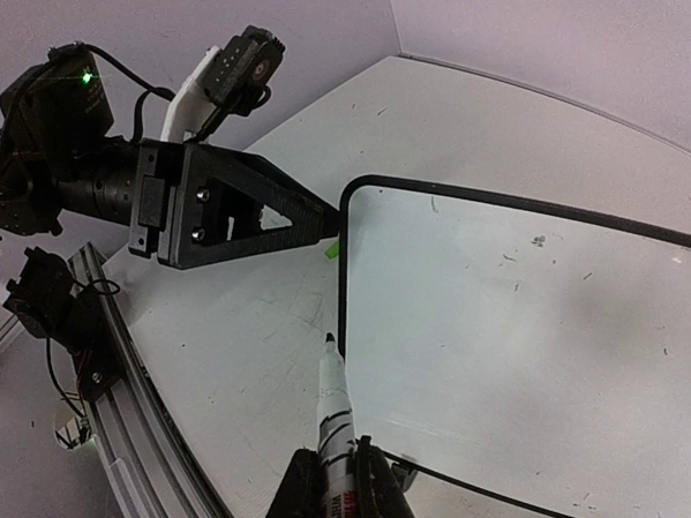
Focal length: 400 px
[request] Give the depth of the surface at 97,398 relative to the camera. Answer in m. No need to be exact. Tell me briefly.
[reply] About 0.40 meters from the camera.
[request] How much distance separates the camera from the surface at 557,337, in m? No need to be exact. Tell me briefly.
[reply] 0.19 meters or so.
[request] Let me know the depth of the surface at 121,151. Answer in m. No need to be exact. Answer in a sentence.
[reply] The surface at 121,151 sits about 0.22 meters away.
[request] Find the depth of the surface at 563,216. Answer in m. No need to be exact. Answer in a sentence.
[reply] It's 0.17 meters away.
